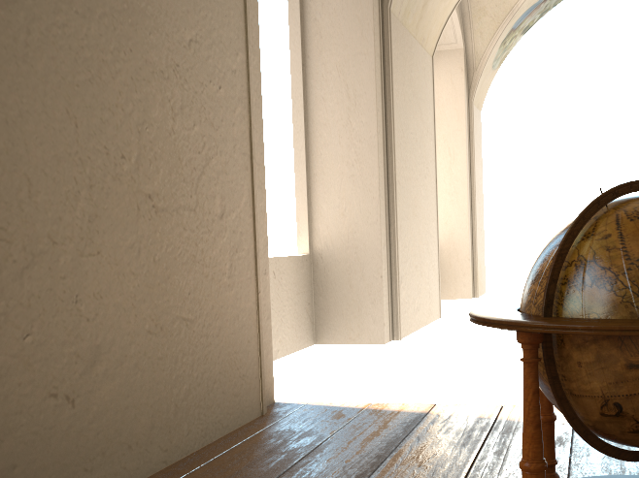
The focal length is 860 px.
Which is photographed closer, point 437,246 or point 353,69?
point 353,69

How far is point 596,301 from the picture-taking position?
2729 millimetres

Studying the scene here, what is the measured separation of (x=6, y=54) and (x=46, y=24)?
357 mm

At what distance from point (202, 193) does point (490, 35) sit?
44.8 feet

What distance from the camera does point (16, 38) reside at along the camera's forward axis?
12.7 ft

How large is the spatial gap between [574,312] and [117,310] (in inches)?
101

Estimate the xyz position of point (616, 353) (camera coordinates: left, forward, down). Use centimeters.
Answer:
(-94, 268, 36)

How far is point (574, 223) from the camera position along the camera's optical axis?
2888mm

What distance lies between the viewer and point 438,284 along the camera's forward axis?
45.3ft

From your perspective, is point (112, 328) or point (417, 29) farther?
point (417, 29)

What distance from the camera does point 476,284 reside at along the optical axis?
18.4 m

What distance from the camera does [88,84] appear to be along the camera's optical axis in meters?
4.38

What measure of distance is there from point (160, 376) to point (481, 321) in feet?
8.22

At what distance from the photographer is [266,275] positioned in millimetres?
6825

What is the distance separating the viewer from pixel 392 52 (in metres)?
11.1

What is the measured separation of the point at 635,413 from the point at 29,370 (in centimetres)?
254

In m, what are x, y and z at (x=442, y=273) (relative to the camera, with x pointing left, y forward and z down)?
(-2.61, 18.22, 0.74)

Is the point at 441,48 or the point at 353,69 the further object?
the point at 441,48

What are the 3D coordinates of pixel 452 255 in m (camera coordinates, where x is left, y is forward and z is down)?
(-2.81, 18.16, 0.35)

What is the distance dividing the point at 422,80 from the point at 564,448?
8851mm

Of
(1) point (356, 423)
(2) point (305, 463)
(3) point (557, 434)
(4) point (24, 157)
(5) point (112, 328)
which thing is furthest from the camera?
(1) point (356, 423)

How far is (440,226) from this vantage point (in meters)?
18.2

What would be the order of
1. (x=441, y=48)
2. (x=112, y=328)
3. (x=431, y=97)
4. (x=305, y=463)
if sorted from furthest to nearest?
(x=441, y=48)
(x=431, y=97)
(x=305, y=463)
(x=112, y=328)
